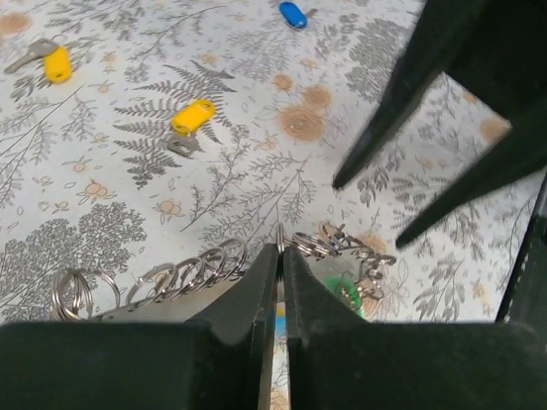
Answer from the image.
How far does the blue key at column 291, row 14 lie from the point of view of this shot? Roughly is fine.
18 in
Measured from the camera, is the spot at pixel column 276, row 264 farther than the spot at pixel column 174, row 25?
no
what depth is the spot at pixel column 193, row 13 at
Roughly is fine.
17 in
Find the difference in distance from the camera, the spot at pixel column 273, row 225 versus the spot at pixel column 147, row 330. Roughly is fine.
11 in
What is the depth value of the spot at pixel column 74, row 88? Roughly is fine.
14 in
What is the distance between the blue key at column 291, row 14 and the spot at pixel column 74, row 88, measured point to point? Roughly is fine.
10 in
Let me know the depth of the spot at pixel column 75, row 14. Roughly is fine.
16 in
